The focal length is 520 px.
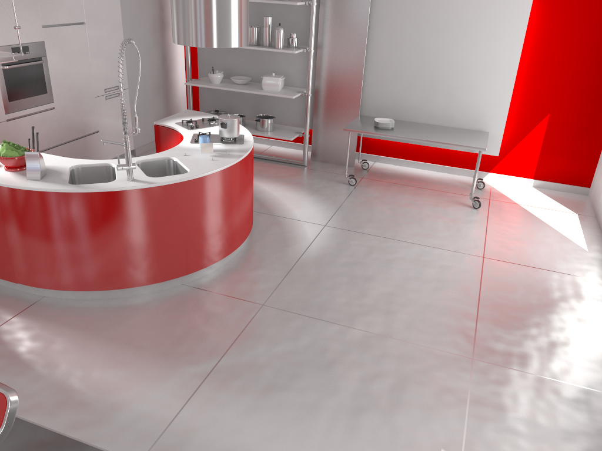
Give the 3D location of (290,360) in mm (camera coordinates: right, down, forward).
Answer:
(-69, 861, 3311)

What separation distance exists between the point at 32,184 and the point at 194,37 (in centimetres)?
170

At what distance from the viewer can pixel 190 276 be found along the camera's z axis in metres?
4.08

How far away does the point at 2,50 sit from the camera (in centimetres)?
466

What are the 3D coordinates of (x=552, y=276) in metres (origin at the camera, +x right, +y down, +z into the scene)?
(2.14, 0.43, 4.44)

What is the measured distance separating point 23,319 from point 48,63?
2.83 metres

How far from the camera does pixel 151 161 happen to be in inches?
159

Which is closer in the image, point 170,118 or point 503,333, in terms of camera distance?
point 503,333

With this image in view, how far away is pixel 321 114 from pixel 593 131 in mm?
3169

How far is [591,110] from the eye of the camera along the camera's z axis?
588 cm

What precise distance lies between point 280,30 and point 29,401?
181 inches

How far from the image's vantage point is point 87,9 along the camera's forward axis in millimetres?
5516

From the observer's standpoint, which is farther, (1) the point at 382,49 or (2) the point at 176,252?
(1) the point at 382,49

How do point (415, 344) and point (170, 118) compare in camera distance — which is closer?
point (415, 344)

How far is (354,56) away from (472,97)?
4.79 ft

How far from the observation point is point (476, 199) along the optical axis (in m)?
5.96

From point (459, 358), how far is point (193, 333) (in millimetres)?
1773

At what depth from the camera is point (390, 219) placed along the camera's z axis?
5.33 meters

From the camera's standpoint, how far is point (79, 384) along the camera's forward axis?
3.03m

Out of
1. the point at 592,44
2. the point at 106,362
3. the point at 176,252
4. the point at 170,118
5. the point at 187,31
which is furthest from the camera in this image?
the point at 592,44

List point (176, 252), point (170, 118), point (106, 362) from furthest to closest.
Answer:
point (170, 118) → point (176, 252) → point (106, 362)

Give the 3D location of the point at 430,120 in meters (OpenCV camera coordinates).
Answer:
(1.55, -1.26, 6.25)

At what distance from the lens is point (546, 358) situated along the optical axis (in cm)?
345
